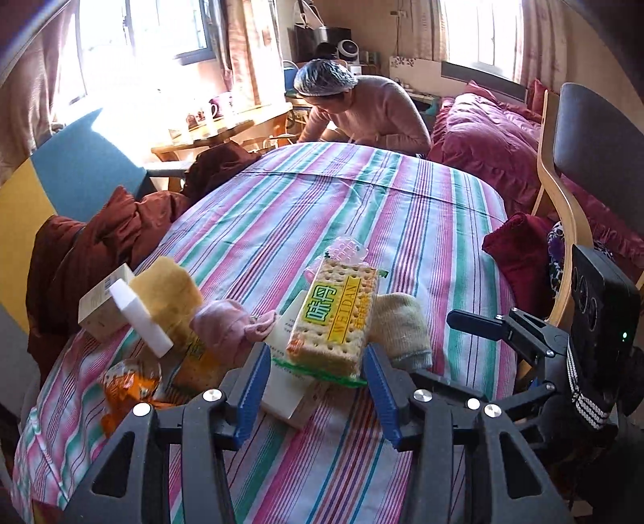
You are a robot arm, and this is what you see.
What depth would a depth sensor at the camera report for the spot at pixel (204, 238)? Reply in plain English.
Looks like 35.2 cm.
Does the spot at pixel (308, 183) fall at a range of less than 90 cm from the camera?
yes
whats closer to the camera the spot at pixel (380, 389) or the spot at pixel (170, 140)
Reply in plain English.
It looks like the spot at pixel (380, 389) is nearer.
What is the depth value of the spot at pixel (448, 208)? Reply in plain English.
Its depth is about 34.8 cm.
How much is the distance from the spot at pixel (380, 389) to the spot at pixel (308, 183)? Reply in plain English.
About 41.2 cm.
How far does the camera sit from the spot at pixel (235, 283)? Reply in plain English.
28.8 cm, roughly.
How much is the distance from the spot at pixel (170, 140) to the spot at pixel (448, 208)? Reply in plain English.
Roughly 117.4 cm in a straight line.
